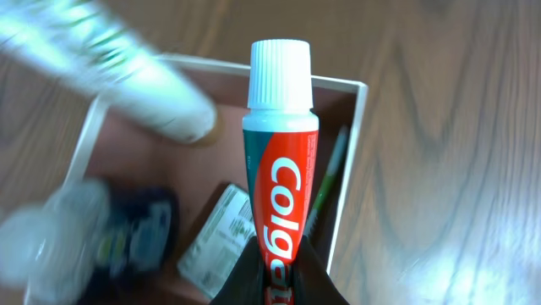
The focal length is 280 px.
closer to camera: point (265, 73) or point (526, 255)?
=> point (265, 73)
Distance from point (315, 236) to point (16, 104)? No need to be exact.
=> 0.40 m
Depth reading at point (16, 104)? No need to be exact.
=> 0.34 m
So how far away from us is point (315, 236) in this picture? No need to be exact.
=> 0.24 m
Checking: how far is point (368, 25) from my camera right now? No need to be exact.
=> 0.27 m
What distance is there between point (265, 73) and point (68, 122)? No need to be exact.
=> 0.35 m
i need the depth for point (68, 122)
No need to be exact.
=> 0.32 m
